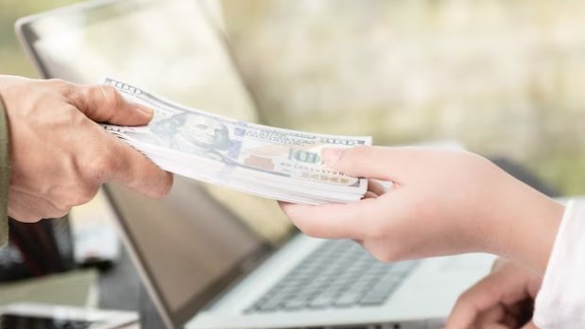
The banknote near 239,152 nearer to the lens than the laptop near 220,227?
Yes
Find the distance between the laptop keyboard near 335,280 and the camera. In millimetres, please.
I'd say 855 millimetres.
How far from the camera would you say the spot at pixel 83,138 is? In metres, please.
Its depth is about 0.614 metres.
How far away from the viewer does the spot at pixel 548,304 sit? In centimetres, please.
I'd say 57.8 centimetres.
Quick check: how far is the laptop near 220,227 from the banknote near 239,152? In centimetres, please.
Straight line: 25.2 centimetres.
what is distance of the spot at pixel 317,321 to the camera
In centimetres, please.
The camera is 76.6 centimetres from the spot at pixel 317,321.
